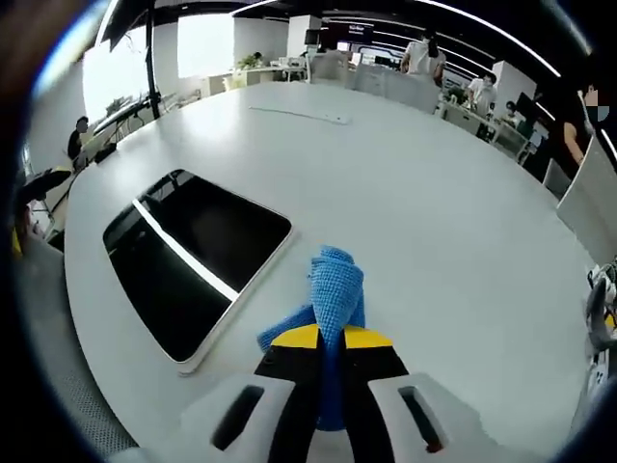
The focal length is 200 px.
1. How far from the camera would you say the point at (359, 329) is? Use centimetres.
roughly 9.5 centimetres
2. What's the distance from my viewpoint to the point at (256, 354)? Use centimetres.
roughly 11.2 centimetres
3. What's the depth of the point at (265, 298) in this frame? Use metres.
roughly 0.139 metres
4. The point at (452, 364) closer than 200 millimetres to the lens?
yes
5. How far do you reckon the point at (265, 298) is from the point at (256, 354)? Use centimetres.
roughly 4.2 centimetres
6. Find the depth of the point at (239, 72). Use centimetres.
roughly 263.7 centimetres
